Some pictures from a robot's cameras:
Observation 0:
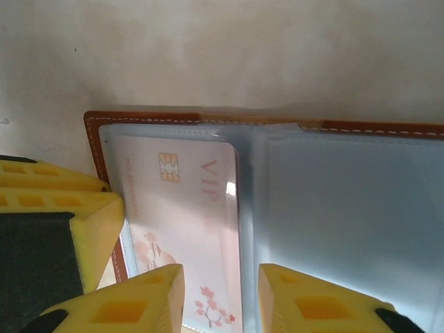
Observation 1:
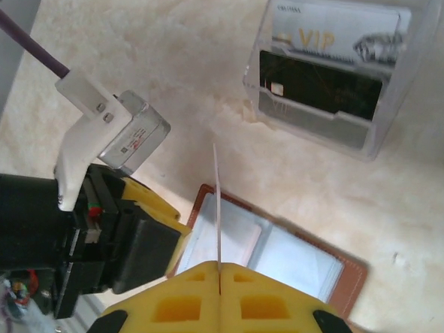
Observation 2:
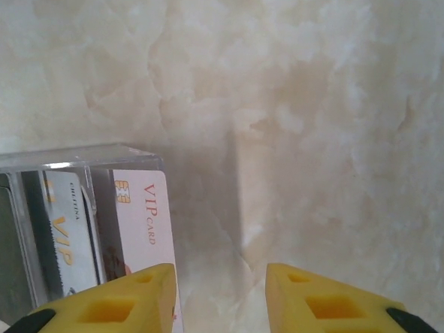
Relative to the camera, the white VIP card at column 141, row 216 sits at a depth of 0.143 m.
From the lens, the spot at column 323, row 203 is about 0.234 m away.
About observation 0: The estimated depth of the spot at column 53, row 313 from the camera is 0.062 m.
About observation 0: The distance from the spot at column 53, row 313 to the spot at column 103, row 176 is 0.085 m.
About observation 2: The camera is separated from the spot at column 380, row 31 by 0.222 m.
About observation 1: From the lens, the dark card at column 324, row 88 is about 0.206 m away.
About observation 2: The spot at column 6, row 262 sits 0.152 m from the camera.
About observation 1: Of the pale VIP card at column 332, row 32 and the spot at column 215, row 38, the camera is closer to the pale VIP card at column 332, row 32.
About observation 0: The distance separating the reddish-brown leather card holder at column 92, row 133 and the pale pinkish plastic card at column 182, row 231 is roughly 0.062 m.
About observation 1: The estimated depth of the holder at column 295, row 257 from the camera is 0.229 m.
